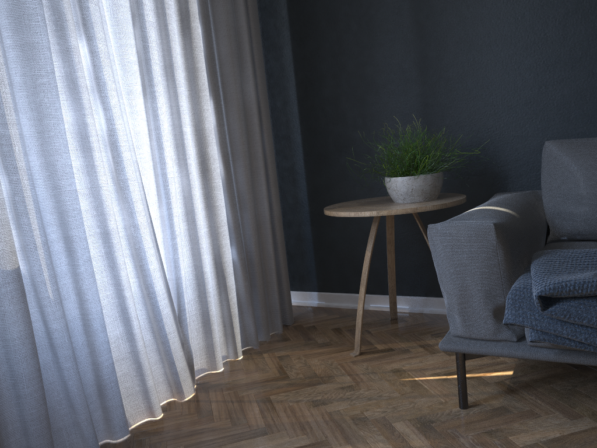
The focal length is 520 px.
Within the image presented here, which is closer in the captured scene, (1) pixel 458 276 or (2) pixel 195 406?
(1) pixel 458 276

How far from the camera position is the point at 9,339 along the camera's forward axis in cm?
140

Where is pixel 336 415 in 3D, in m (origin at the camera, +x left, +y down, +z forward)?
(-0.12, 0.59, 1.67)

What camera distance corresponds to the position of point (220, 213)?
7.11 ft

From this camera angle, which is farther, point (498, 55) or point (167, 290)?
point (498, 55)

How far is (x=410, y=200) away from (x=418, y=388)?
2.36 ft

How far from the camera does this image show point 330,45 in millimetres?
2617

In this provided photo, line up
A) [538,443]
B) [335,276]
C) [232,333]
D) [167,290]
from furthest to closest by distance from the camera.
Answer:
[335,276] > [232,333] > [167,290] > [538,443]

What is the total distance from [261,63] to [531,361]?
1.73m

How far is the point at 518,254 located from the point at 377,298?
1171mm

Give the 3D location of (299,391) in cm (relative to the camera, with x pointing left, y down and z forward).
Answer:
(0, 58, 187)

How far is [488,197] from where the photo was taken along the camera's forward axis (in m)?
2.36

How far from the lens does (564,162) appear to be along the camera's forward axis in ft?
6.15

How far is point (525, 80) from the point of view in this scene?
220cm

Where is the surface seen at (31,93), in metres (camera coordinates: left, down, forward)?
(0.77, -0.40, 1.49)

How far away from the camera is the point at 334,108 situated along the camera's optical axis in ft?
8.75

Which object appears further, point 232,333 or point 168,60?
point 232,333

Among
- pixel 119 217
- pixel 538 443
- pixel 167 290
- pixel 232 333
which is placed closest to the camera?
pixel 538 443

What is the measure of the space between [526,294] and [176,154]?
1334 mm

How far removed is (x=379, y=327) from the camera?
96.8 inches

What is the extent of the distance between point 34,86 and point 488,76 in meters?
1.80

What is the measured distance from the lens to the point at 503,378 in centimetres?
181

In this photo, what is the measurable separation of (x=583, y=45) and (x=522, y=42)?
234 millimetres
